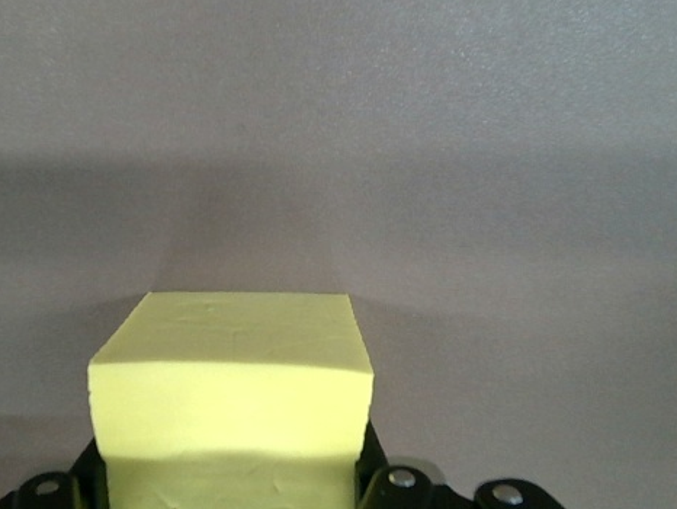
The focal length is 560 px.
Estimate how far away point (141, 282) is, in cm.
17.5
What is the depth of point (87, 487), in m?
0.12
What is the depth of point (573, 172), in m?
0.17
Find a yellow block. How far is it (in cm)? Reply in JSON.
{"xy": [230, 399], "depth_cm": 12.0}
